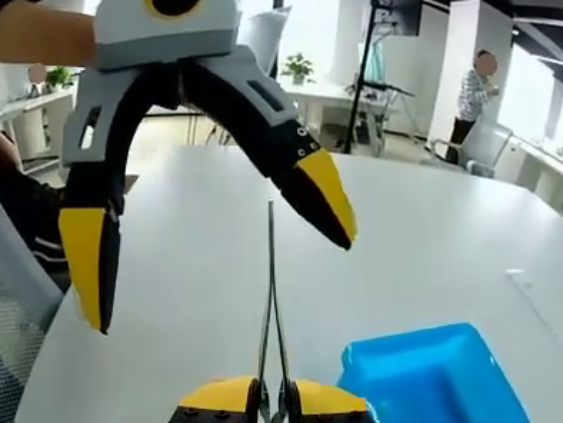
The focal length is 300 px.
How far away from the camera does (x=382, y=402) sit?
18.5 centimetres

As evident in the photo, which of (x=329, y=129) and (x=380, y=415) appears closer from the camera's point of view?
(x=380, y=415)

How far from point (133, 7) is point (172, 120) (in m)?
4.466

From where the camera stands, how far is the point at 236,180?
51.1cm

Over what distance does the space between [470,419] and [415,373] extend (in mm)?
67

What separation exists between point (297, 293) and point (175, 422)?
0.230 metres

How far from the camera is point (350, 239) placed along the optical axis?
5.56 inches

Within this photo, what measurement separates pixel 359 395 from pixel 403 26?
1907 mm

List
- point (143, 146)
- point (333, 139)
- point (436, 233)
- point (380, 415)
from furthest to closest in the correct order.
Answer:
point (143, 146)
point (333, 139)
point (436, 233)
point (380, 415)

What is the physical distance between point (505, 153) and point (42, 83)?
5069 mm

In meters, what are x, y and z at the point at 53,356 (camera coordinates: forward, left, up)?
(0.177, 0.191, -0.115)

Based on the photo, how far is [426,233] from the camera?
16.83 inches

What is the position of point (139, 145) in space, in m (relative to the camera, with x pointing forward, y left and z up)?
(3.046, 1.564, 0.770)

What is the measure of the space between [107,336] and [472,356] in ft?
0.998

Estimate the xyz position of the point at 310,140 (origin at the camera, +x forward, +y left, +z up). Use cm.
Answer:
(15.0, -1.5, 3.6)

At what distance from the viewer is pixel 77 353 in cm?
18.7

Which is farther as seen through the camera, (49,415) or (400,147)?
(400,147)

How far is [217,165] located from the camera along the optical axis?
0.574 m

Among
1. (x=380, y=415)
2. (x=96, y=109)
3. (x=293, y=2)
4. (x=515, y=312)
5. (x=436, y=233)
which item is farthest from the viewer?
(x=293, y=2)

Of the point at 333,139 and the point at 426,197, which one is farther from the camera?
the point at 333,139

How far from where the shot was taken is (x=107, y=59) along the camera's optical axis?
119 millimetres

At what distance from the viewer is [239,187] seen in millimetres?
491

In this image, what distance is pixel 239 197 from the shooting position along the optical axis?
455 mm
